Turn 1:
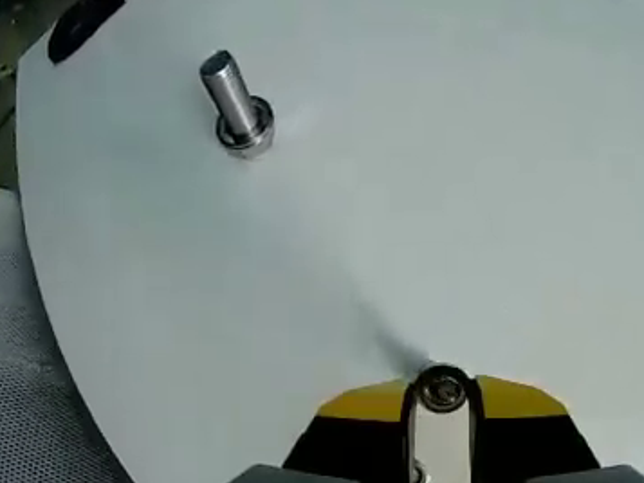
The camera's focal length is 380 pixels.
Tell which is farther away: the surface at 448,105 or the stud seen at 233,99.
the surface at 448,105
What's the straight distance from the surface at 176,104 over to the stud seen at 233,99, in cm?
around 9.7 cm
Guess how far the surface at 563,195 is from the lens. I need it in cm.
around 18.5 cm
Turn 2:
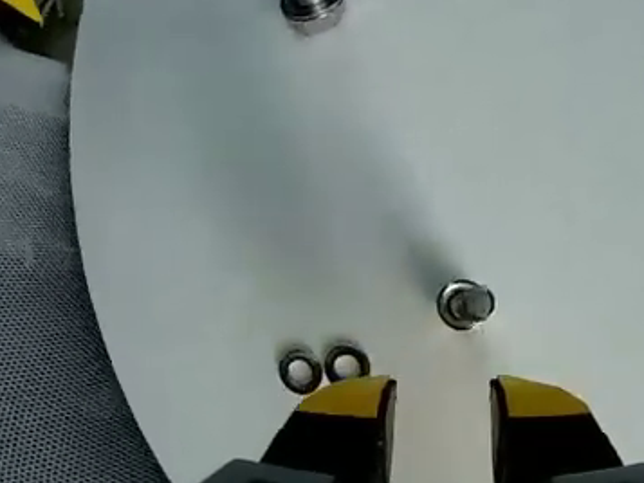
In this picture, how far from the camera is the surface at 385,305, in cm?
around 15.2 cm
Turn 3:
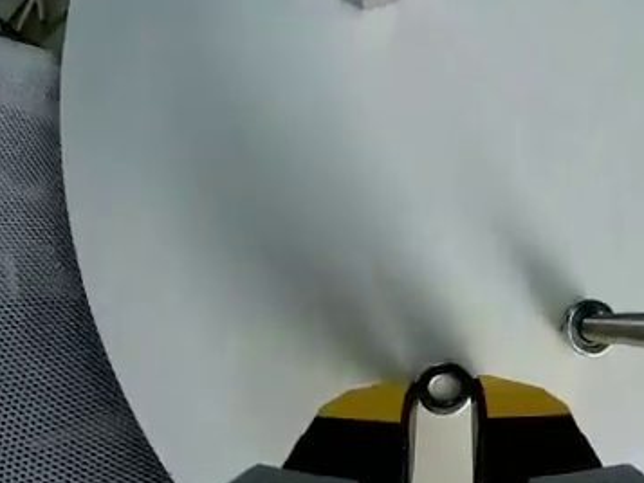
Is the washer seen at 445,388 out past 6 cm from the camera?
yes
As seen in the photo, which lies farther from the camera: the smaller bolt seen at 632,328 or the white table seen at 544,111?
the white table
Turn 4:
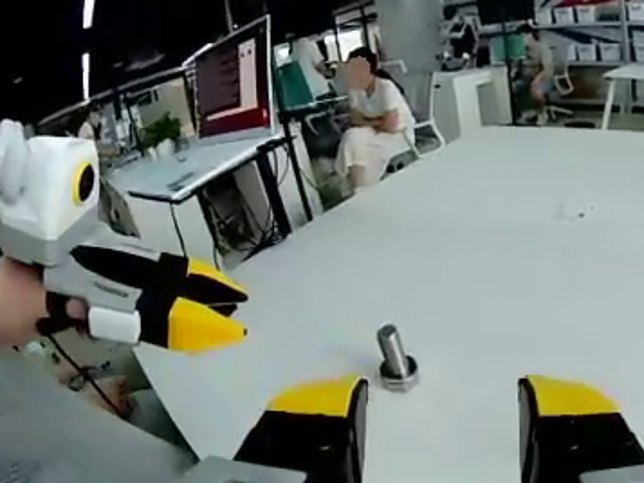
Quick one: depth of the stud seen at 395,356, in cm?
around 32.0 cm
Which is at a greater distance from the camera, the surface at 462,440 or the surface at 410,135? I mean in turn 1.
the surface at 410,135
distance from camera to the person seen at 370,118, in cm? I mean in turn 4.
around 237.9 cm
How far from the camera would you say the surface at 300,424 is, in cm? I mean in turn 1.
around 17.4 cm
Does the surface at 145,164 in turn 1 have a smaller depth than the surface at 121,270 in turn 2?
no
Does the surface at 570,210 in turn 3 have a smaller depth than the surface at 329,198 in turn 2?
yes
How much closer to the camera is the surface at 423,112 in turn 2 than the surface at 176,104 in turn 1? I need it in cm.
9.2 cm
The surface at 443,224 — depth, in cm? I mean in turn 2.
around 15.1 cm
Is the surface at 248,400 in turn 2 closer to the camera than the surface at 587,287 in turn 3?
no
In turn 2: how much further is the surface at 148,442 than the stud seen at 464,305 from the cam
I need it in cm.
around 3.7 cm
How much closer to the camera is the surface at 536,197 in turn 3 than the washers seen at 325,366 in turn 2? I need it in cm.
3.0 cm
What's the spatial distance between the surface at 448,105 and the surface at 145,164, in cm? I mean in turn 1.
around 20.7 cm
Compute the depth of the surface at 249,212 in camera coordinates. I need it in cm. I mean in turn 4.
around 273.6 cm
